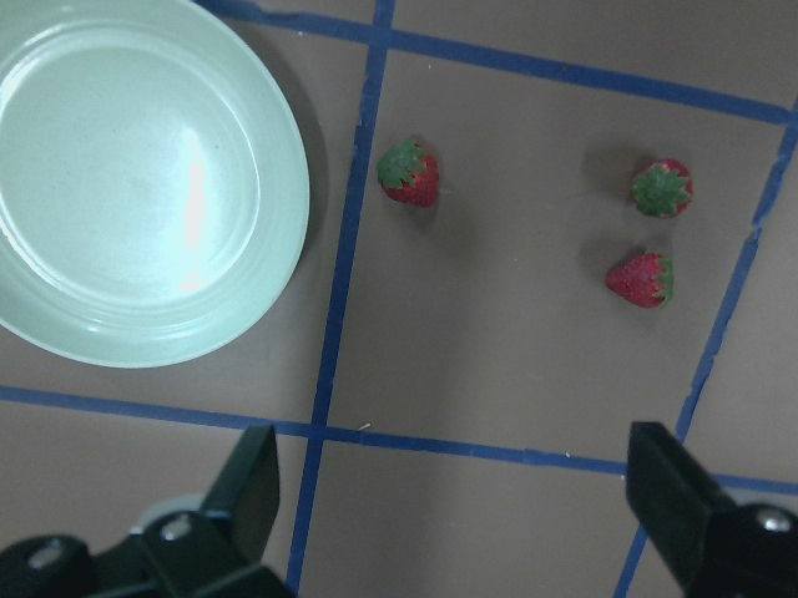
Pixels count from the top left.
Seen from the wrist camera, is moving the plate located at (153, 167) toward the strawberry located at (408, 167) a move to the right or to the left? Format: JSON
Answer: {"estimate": "right"}
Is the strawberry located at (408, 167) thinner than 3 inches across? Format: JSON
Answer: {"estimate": true}
